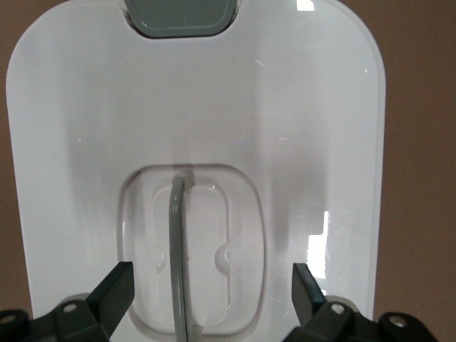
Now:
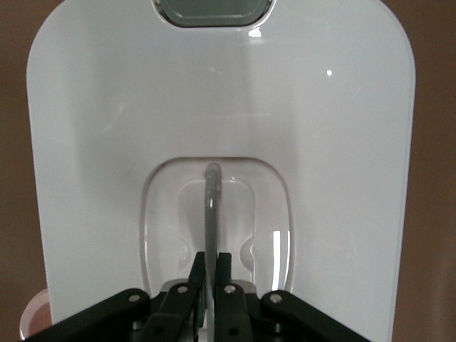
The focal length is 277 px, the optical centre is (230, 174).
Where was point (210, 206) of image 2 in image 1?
moved
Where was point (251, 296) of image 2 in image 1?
on the gripper
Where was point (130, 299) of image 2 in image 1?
on the gripper
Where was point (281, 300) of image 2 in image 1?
on the gripper
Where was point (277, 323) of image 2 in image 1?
on the gripper
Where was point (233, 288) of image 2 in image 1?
on the gripper
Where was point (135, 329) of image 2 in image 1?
on the gripper
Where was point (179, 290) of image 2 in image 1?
on the gripper
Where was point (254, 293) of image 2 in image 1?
on the gripper
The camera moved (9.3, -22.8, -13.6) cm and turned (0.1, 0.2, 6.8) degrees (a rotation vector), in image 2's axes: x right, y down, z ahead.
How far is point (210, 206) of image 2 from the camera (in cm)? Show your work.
In image 1: it moved, so can't triangulate
Depth by eye ~ 16.1 cm
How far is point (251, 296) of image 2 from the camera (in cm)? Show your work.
In image 1: it moves with the camera, so can't triangulate
Depth by eye ~ 12.1 cm
